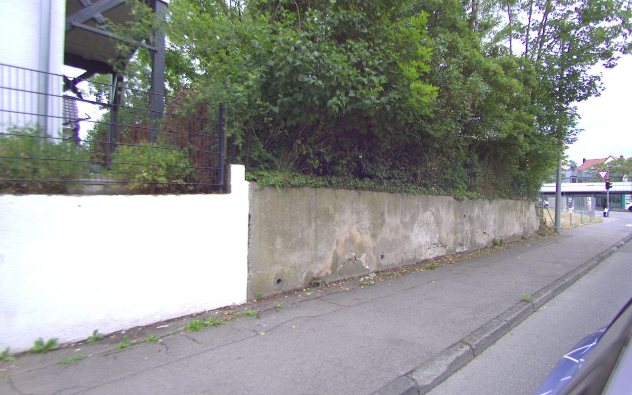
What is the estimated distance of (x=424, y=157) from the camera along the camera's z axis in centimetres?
743

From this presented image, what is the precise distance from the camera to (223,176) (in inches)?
171

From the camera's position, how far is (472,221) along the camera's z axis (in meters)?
8.97

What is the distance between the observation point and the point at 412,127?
625 centimetres

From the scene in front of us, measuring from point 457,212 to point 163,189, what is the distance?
23.2ft

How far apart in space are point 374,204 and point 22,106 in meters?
5.31

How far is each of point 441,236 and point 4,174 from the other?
7768mm

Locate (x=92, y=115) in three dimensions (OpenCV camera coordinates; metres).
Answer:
(-3.93, -1.36, 5.85)

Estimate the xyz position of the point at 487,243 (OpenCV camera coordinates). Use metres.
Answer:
(5.11, 1.41, 9.53)

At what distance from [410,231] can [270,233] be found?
355cm

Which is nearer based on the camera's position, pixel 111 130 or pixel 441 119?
pixel 441 119

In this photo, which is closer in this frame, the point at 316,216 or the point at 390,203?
the point at 316,216

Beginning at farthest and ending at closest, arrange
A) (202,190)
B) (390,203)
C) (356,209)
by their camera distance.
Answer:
(390,203) > (356,209) > (202,190)

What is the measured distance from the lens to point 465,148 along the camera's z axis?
373 inches

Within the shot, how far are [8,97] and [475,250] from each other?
31.1 feet

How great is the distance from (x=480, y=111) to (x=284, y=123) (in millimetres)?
7286

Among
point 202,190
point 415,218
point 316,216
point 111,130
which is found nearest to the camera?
point 202,190

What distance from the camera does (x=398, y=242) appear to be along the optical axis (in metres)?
6.64

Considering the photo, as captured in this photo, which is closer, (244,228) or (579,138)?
(244,228)

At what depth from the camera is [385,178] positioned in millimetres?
6439

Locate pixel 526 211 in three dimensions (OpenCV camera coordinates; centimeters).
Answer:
(778, 64, 1186)

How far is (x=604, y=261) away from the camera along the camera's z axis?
7.93m

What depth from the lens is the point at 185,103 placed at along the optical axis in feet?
12.9
